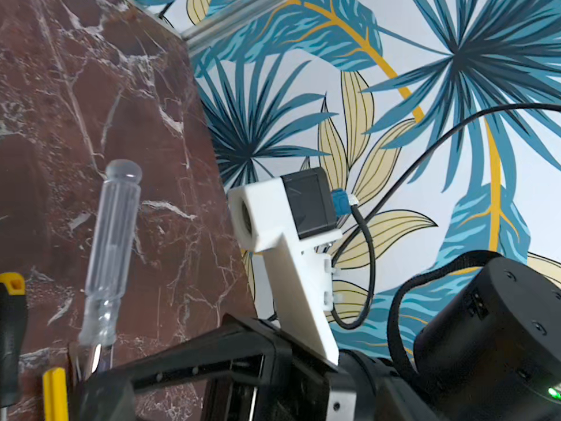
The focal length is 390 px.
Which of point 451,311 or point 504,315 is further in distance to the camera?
point 451,311

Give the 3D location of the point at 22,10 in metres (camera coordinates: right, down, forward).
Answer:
(-0.279, -0.202, 0.384)

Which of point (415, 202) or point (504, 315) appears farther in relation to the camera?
point (415, 202)

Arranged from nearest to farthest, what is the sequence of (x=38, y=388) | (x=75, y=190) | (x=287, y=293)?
(x=287, y=293) < (x=38, y=388) < (x=75, y=190)

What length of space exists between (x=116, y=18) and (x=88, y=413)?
1.956 ft

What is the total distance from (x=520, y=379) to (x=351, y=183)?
56.7 cm

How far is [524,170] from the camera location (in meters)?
0.635

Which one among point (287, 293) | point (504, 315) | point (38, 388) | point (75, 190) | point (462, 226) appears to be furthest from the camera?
point (462, 226)

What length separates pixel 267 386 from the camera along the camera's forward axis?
17.5 centimetres

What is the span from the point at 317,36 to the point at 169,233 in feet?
1.521

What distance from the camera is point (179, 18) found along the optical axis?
2.454 ft

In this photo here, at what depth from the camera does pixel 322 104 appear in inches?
29.03

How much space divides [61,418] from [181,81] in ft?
1.795

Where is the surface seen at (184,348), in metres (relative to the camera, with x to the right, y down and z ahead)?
(-0.044, 0.058, 0.178)

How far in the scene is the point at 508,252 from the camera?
0.647 meters

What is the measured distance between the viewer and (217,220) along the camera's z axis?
67.5cm

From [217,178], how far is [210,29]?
304 mm

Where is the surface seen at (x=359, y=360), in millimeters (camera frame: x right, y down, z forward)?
(40, 72, 210)

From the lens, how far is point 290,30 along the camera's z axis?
75.5 cm

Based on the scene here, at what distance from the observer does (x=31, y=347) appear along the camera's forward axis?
31.1 cm

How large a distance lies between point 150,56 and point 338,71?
0.344m

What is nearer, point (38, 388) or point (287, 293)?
point (287, 293)

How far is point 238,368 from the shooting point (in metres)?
0.175
